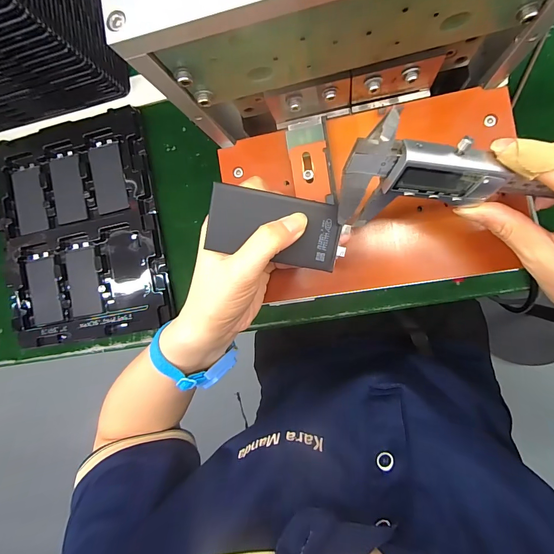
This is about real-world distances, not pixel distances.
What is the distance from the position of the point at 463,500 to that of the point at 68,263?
47.0cm

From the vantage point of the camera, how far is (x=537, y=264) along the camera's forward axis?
0.184 meters

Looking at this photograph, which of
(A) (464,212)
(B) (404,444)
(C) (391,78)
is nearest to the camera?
(A) (464,212)

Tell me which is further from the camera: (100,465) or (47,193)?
(47,193)

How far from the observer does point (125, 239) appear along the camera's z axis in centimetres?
41.4

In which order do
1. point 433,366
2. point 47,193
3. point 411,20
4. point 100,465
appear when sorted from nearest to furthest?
point 411,20 → point 100,465 → point 433,366 → point 47,193

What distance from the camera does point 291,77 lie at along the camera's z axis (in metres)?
0.194

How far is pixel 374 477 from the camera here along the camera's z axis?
0.229 m

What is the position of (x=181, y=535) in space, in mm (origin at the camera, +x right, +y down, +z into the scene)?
(-59, 161, 221)

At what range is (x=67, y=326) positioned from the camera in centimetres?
43.8

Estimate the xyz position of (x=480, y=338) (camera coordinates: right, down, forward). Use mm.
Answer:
(318, 93, 508)

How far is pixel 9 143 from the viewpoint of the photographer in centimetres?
43.6

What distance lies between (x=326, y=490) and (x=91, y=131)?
1.489ft

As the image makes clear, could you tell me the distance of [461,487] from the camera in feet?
0.701

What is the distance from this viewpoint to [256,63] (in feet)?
0.587

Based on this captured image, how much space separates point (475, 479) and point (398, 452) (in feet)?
0.155

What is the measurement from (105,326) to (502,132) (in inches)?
18.03

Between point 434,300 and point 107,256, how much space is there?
1.293ft

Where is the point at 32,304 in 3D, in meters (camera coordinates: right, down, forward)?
(-0.317, 0.032, 0.448)

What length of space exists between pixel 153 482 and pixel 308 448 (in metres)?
0.132

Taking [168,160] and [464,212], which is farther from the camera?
[168,160]

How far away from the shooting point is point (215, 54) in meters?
0.169

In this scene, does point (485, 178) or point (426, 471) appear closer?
point (485, 178)
